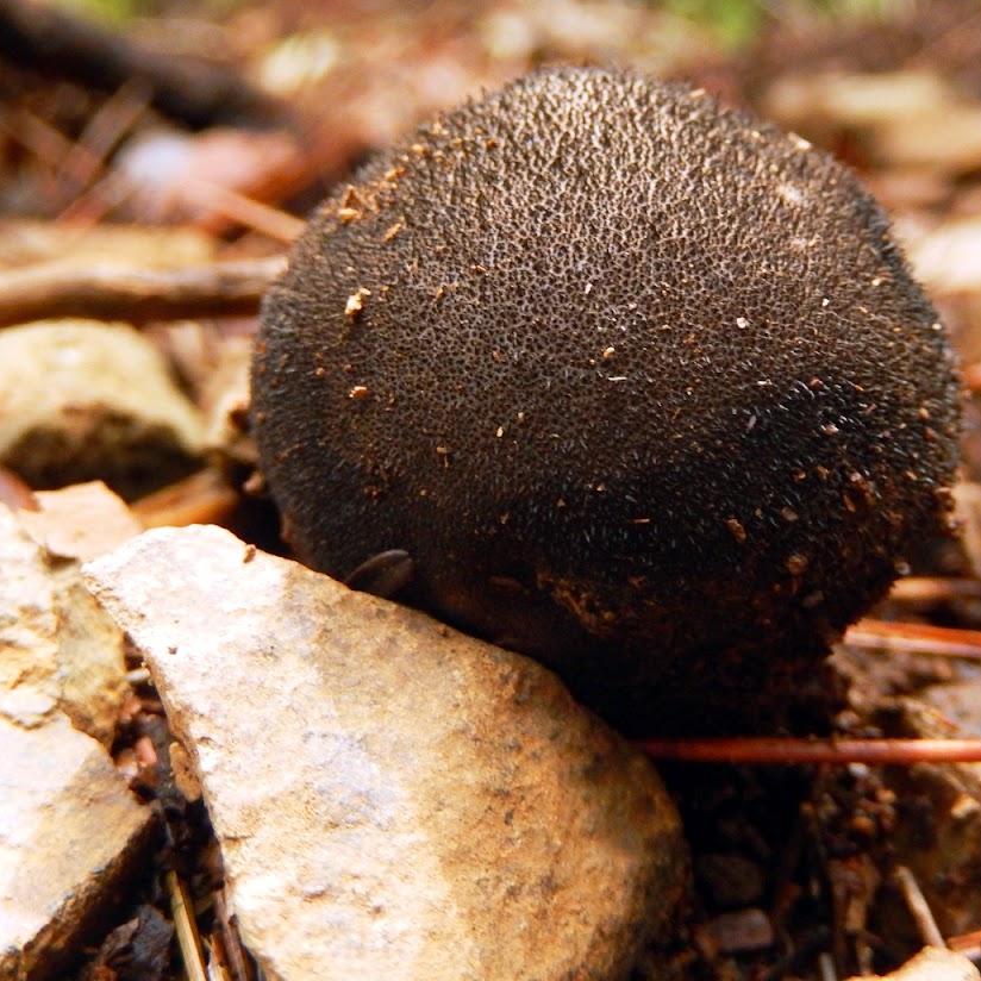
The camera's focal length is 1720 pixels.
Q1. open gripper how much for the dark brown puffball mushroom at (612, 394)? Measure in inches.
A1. 1.5

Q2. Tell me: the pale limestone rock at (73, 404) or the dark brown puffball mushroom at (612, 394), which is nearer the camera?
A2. dark brown puffball mushroom

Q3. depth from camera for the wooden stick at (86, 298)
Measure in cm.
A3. 12.4

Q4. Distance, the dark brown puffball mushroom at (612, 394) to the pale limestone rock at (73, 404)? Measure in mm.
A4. 50

